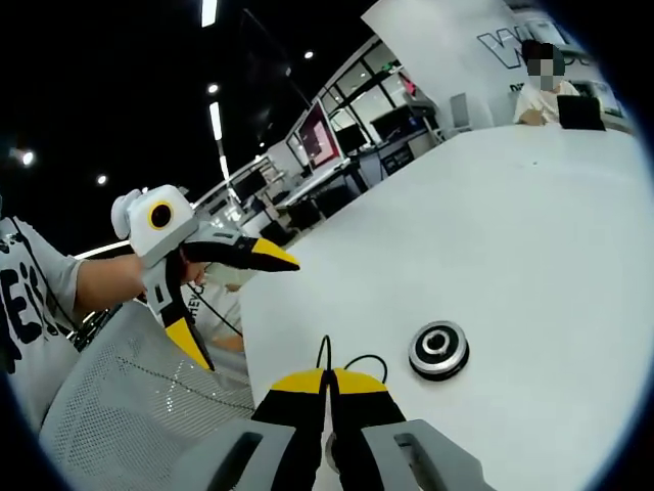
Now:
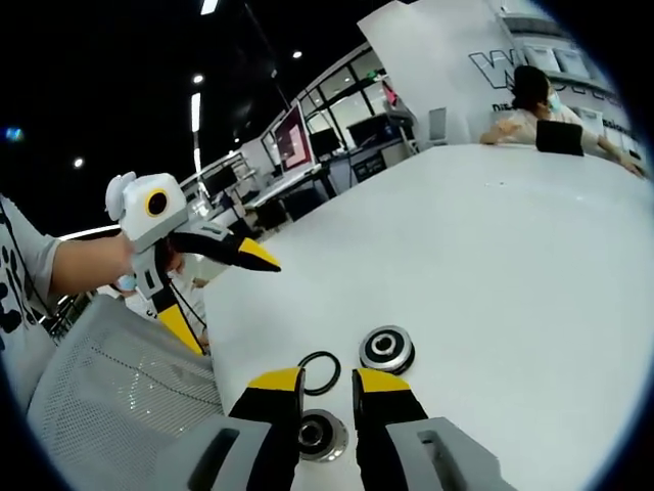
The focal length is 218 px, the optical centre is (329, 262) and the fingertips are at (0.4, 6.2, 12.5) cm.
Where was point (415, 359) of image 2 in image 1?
[469, 358]
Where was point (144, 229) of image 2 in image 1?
[152, 243]
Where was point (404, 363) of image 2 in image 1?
[459, 363]
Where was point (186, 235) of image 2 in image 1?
[198, 244]
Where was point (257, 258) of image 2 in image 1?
[272, 258]
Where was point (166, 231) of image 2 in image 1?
[176, 243]
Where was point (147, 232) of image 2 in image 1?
[155, 246]
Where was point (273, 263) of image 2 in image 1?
[291, 261]
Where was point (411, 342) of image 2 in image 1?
[465, 339]
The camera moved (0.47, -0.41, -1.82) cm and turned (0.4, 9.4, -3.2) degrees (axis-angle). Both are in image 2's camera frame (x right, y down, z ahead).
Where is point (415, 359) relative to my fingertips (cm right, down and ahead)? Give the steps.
Same point in image 1: (469, 358)
Lens distortion: too large to triangulate
Depth ≈ 15.0 cm
Right of the camera ≈ 6.8 cm
Down from the camera ≈ 7.6 cm
Offset = (right, down, depth) - fingertips = (6.8, 7.6, 15.0) - (0.4, 6.2, 12.5) = (6.4, 1.4, 2.5) cm
If I closed now, would that point be between the fingertips? no
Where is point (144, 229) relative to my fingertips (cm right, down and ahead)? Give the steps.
Same point in image 1: (152, 243)
Lens distortion: too large to triangulate
Depth ≈ 14.5 cm
Right of the camera ≈ -16.9 cm
Down from the camera ≈ -3.1 cm
Offset = (right, down, depth) - fingertips = (-16.9, -3.1, 14.5) - (0.4, 6.2, 12.5) = (-17.3, -9.3, 2.0) cm
If I closed now, would that point be between the fingertips? no
